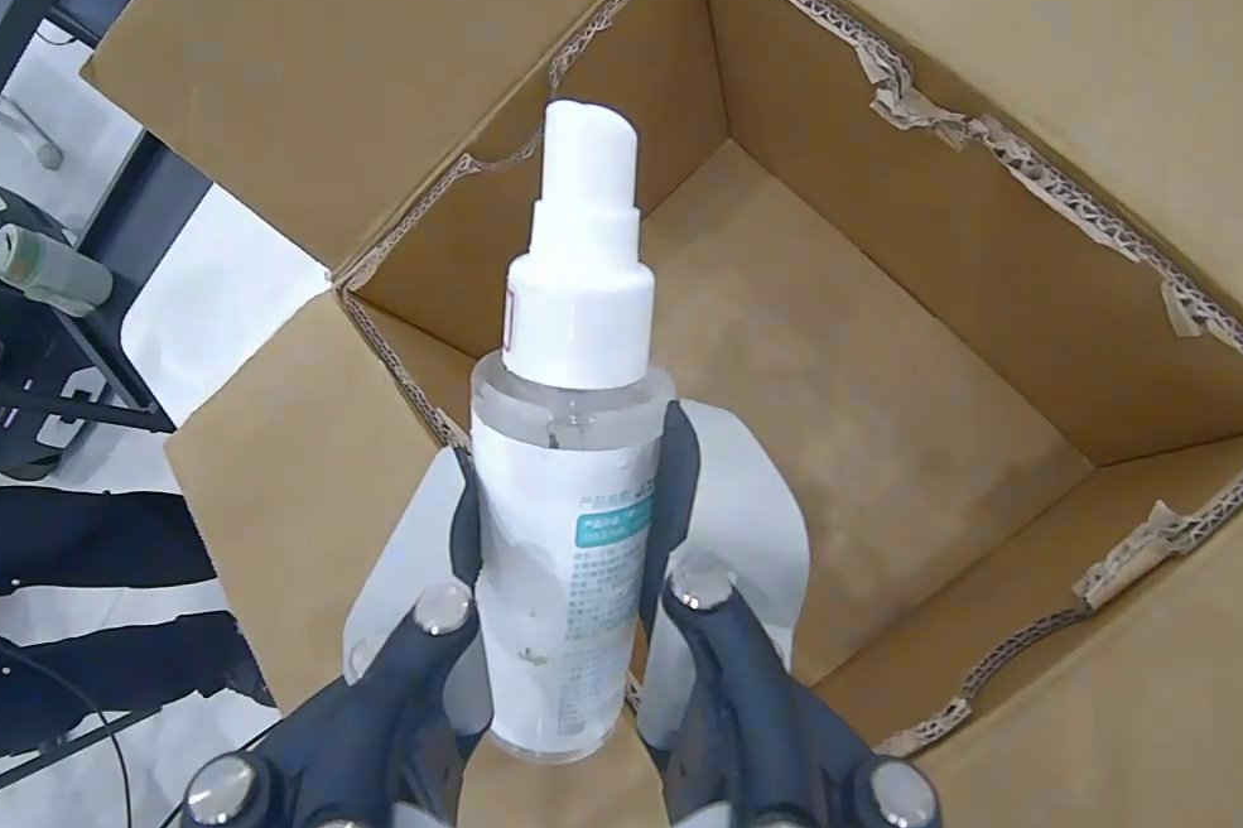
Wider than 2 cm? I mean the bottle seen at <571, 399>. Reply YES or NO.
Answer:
YES
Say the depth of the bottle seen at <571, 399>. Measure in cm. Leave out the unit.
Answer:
9.7
